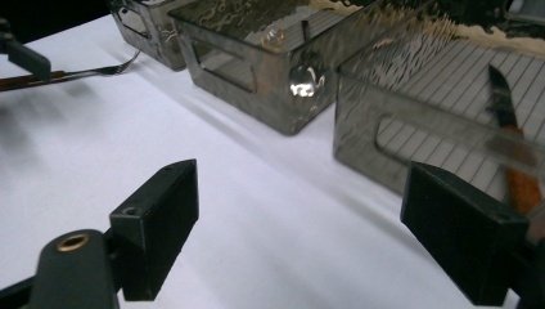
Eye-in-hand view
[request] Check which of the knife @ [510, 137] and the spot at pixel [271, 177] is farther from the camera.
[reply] spot at pixel [271, 177]
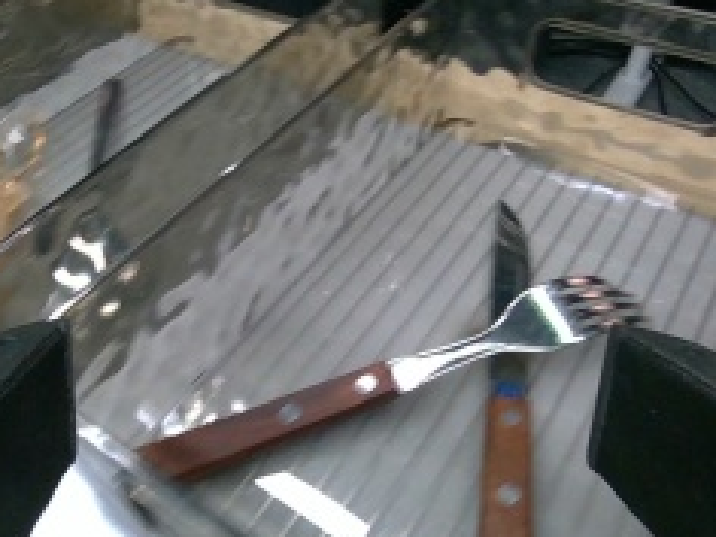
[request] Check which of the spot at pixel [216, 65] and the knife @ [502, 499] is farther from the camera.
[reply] spot at pixel [216, 65]
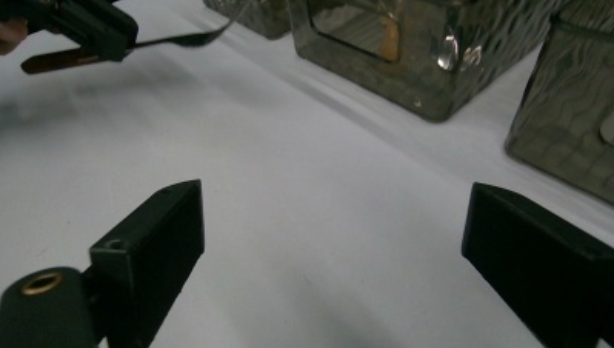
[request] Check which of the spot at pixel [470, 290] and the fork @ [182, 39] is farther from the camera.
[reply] fork @ [182, 39]
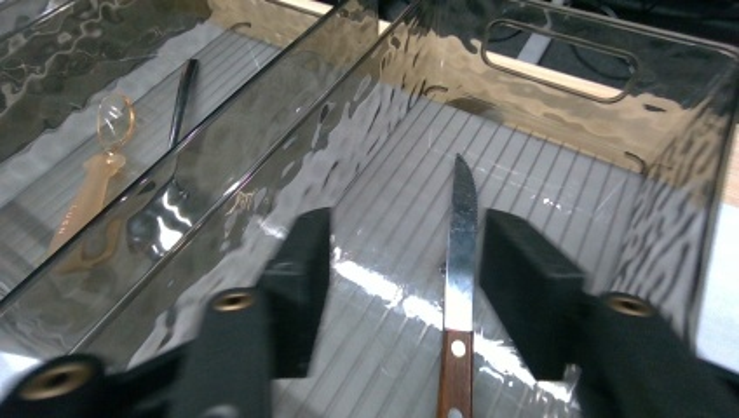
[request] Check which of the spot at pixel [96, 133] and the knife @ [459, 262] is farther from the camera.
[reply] spot at pixel [96, 133]
